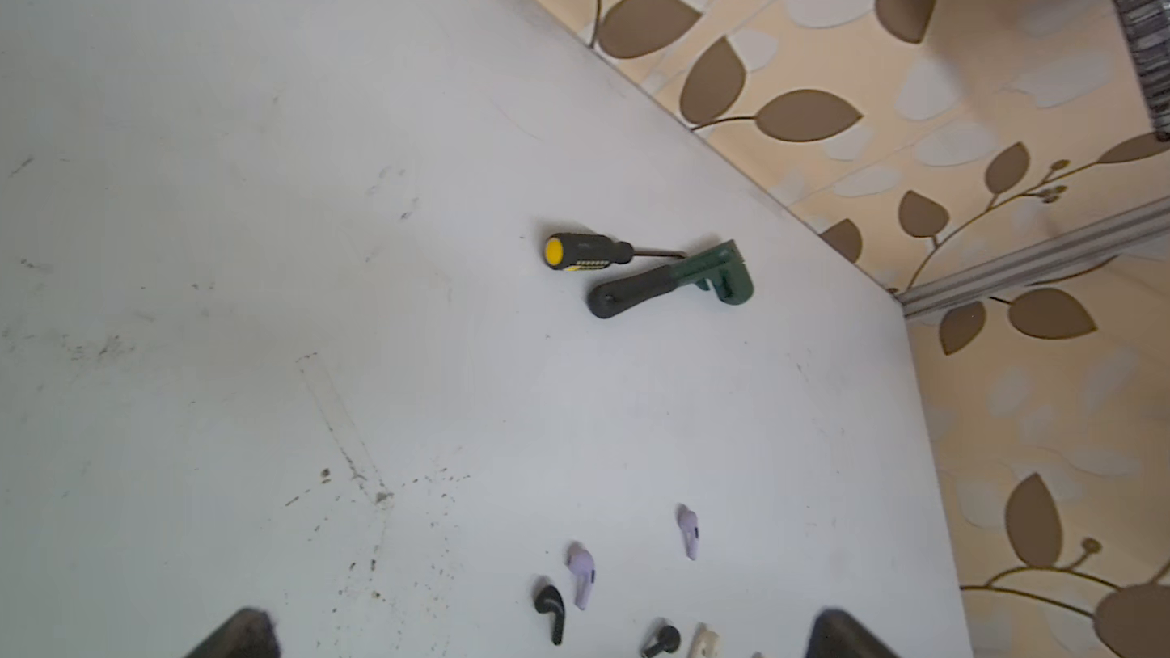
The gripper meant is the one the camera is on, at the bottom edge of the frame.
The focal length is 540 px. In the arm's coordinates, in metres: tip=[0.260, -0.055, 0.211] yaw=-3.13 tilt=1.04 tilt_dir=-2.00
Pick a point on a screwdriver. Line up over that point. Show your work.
Screwdriver: at (574, 250)
Going straight down, the gripper lands at: (271, 620)
Offset right in the image ≈ 0.162 m
Offset up in the image ≈ 0.227 m
Image right, in the arm's axes = (cos(yaw), sin(yaw)) = (cos(-3.13), sin(-3.13)) = (-1.000, -0.012)
Image up, in the arm's axes = (-sin(yaw), cos(yaw)) = (0.012, -1.000)
Move = offset right · image right + offset up · image up = 0.162 · (-1.000, -0.012) + 0.227 · (0.012, -1.000) = (-0.159, -0.229) m
Target = tip + move = (0.260, -0.055) + (-0.159, -0.229) = (0.101, -0.284) m
Length of the move = √((-0.159)² + (-0.229)²) = 0.279 m
Already lined up (within 0.02 m)? 0.279 ≥ 0.02, so no
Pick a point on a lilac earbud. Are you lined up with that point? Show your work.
Lilac earbud: at (580, 561)
Going straight down, the gripper lands at: (271, 620)
Offset right in the image ≈ 0.176 m
Offset up in the image ≈ 0.027 m
Image right, in the arm's axes = (cos(yaw), sin(yaw)) = (cos(-3.13), sin(-3.13)) = (-1.000, -0.012)
Image up, in the arm's axes = (-sin(yaw), cos(yaw)) = (0.012, -1.000)
Move = offset right · image right + offset up · image up = 0.176 · (-1.000, -0.012) + 0.027 · (0.012, -1.000) = (-0.176, -0.029) m
Target = tip + move = (0.260, -0.055) + (-0.176, -0.029) = (0.084, -0.084) m
Length of the move = √((-0.176)² + (-0.029)²) = 0.178 m
Lined up (within 0.02 m)? 0.178 ≥ 0.02, so no
